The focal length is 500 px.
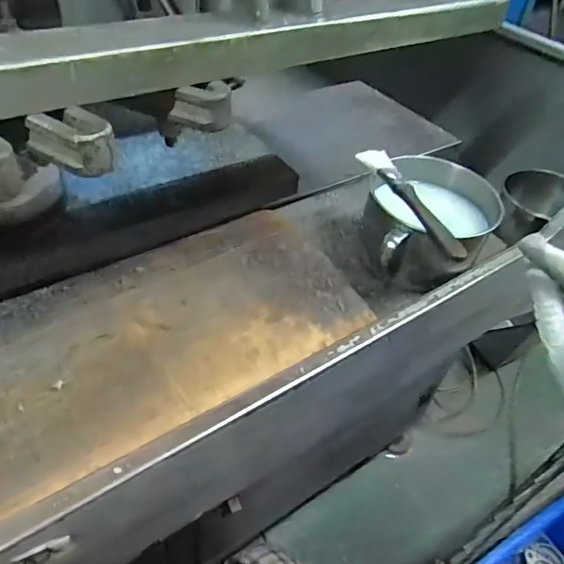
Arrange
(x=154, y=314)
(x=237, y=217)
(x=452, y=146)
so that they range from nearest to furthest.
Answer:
(x=154, y=314) < (x=237, y=217) < (x=452, y=146)

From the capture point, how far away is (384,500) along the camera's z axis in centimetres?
118.1

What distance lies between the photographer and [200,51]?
1.120 feet

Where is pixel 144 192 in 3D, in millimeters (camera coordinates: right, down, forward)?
(-142, -92, 519)

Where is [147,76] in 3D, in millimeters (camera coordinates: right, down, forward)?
(-88, -134, 329)

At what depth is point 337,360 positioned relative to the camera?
420 millimetres

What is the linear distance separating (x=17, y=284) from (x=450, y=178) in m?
0.44

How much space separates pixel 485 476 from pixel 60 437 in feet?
4.21

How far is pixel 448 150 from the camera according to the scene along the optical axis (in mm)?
797

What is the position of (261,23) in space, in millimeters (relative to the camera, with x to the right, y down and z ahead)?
(-15, -187, 364)

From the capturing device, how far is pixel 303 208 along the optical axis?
60.5 cm

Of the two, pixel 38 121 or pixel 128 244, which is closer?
pixel 38 121

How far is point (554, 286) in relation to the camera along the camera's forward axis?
0.37 m

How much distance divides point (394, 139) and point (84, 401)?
0.61 metres

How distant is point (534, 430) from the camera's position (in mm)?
948

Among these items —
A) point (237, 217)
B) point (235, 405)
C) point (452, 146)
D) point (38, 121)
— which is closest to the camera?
point (38, 121)

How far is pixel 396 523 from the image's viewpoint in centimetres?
115.2

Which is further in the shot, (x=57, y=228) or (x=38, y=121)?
(x=57, y=228)

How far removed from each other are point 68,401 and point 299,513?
964 mm

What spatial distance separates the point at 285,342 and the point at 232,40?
0.808ft

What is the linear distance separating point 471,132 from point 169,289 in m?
0.76

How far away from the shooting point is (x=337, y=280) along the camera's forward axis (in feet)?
1.64
